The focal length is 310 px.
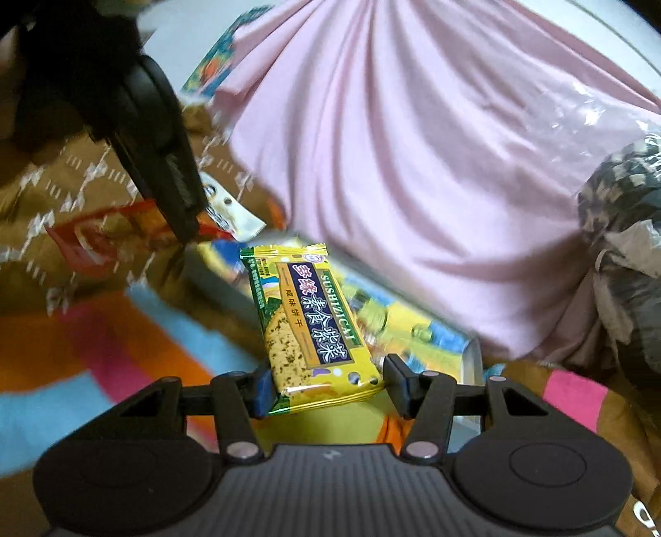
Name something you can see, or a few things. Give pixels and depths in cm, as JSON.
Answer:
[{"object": "box", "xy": [471, 362], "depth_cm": 37.9}, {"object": "yellow biscuit packet", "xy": [310, 327], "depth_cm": 13.7}, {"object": "striped colourful sheet", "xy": [104, 350], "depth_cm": 19.2}]

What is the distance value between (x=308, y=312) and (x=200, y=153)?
0.377 metres

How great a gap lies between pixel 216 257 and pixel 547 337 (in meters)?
0.550

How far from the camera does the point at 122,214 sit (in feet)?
0.559

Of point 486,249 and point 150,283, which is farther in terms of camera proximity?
point 486,249

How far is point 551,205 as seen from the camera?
46.8 cm

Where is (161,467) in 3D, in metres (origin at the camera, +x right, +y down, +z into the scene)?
(-0.033, 0.035, 0.044)

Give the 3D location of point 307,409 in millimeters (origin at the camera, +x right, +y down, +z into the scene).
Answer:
(-10, 49, 117)

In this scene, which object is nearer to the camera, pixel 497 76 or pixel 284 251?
pixel 284 251

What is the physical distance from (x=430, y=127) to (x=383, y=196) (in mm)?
176

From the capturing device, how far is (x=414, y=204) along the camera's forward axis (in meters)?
0.505

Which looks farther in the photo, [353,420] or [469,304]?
[469,304]

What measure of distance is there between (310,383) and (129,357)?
176 mm

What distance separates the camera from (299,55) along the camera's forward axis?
53.5 cm

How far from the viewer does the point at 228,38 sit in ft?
2.181

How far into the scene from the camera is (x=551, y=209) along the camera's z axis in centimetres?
47.0

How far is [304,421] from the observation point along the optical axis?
222 millimetres

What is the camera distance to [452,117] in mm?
489
